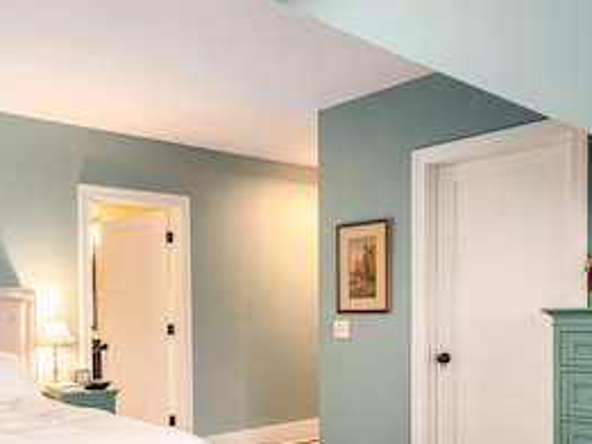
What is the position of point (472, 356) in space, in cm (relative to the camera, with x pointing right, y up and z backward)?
(97, -78, -398)

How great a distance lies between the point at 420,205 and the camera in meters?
4.12

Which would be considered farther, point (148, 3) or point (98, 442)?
point (148, 3)

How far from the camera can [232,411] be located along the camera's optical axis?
217 inches

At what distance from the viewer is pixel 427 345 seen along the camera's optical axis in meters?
4.04

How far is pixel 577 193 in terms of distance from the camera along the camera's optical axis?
3.55 metres

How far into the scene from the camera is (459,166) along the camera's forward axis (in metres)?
4.16

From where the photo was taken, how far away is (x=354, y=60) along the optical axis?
3794 mm

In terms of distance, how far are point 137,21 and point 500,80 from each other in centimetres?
157

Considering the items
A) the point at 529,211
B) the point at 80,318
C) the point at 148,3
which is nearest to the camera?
the point at 148,3

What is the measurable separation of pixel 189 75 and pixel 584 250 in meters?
2.20

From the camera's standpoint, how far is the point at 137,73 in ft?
12.5

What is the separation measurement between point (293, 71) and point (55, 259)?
6.80ft

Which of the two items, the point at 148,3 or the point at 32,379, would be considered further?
the point at 32,379

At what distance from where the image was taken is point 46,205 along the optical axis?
4.58m

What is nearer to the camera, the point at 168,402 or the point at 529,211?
the point at 529,211

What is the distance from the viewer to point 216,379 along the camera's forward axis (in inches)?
215

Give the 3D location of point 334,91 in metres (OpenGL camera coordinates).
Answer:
(0.20, 0.76, -4.33)

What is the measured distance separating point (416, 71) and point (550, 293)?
4.55 ft

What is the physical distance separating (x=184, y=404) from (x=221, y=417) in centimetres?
40

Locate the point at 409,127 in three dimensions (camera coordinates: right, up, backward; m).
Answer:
(0.62, 0.52, -4.23)

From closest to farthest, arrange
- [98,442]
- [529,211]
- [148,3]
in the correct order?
1. [98,442]
2. [148,3]
3. [529,211]

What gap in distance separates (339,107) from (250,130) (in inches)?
34.2
